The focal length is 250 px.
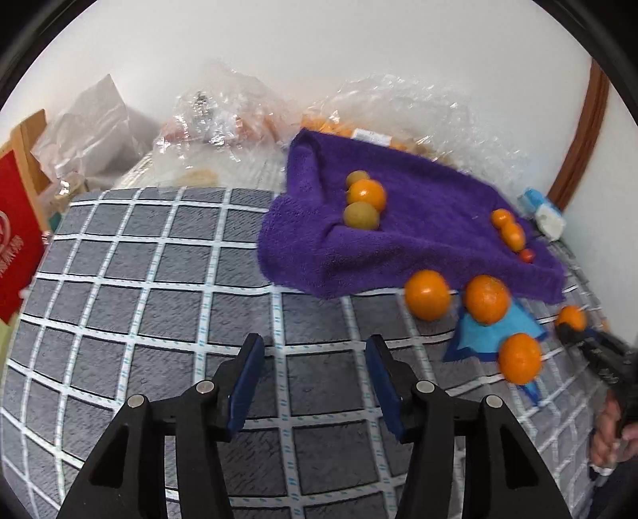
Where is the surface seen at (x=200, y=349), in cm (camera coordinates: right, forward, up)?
(-6.0, 11.4, -3.7)

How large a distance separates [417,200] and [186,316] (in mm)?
258

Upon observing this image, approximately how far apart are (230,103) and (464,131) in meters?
0.407

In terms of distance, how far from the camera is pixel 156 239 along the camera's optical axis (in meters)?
0.151

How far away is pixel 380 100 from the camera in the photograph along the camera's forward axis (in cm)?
31.7

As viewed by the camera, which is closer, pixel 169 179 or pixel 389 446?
pixel 389 446

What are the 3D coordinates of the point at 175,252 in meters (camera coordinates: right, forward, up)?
(-0.096, 0.149, 0.017)

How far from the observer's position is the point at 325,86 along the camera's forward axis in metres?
0.342

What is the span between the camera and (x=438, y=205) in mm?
263

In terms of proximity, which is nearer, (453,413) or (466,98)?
(453,413)

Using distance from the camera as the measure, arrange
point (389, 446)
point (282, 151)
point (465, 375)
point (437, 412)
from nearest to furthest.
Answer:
point (437, 412), point (389, 446), point (465, 375), point (282, 151)

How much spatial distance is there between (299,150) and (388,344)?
6.97 inches

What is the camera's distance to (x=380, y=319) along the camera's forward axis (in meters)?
0.148

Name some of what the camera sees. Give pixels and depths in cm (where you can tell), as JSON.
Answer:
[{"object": "towel", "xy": [419, 244], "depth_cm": 14.3}, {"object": "red box", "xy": [16, 248]}]

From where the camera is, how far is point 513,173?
36.3 cm

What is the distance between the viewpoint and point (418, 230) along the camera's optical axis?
213 millimetres

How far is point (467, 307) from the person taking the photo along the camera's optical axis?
16.2 centimetres

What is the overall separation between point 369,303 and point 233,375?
10.1 cm
